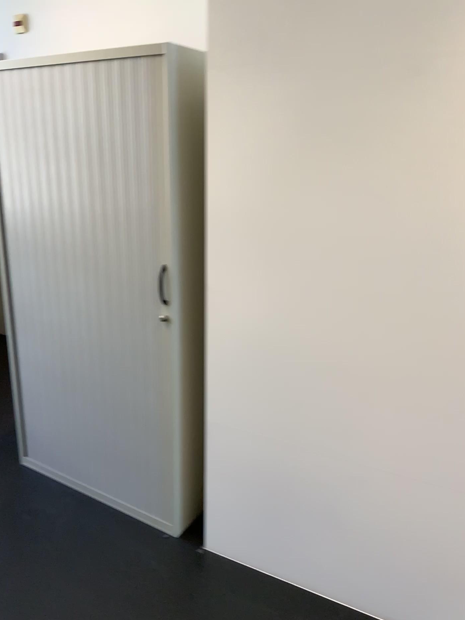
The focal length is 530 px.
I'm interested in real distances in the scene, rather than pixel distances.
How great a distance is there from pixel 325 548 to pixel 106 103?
5.83 ft

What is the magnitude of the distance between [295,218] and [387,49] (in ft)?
1.72

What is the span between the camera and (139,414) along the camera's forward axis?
86.6 inches

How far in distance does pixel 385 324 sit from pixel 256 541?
3.36ft

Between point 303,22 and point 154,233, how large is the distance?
2.75 feet

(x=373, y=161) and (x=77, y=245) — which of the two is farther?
(x=77, y=245)

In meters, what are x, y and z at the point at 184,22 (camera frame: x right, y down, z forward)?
(-0.20, -1.22, 2.22)

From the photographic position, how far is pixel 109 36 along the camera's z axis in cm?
237

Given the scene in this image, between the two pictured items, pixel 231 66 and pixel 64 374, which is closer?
pixel 231 66

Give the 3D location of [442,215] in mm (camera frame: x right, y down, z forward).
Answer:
(572, -257, 1444)

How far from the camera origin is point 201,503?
2.33 m

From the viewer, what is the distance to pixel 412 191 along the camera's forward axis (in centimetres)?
147

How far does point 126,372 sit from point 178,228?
0.65 meters

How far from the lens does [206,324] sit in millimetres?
1935

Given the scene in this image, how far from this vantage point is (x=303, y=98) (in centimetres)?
155

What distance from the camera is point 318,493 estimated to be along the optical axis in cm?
187

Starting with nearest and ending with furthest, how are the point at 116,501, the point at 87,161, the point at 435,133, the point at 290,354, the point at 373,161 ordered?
the point at 435,133
the point at 373,161
the point at 290,354
the point at 87,161
the point at 116,501

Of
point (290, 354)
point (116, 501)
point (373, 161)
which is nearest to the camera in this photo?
point (373, 161)

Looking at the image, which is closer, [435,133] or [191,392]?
[435,133]

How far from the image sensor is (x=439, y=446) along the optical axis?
161 cm

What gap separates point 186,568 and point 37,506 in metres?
0.78

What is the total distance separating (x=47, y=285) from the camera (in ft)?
7.59

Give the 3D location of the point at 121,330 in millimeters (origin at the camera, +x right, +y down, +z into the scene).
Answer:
(-445, 80, 2133)
